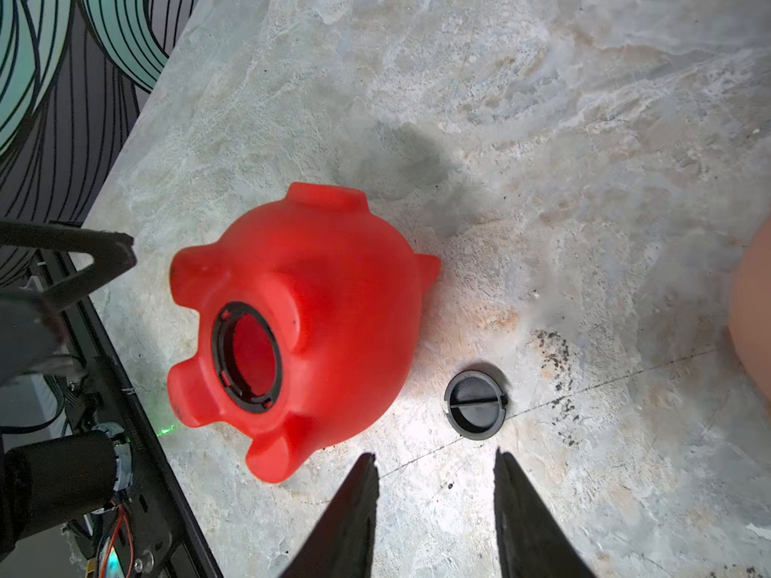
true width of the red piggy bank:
10 cm
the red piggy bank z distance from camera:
12 cm
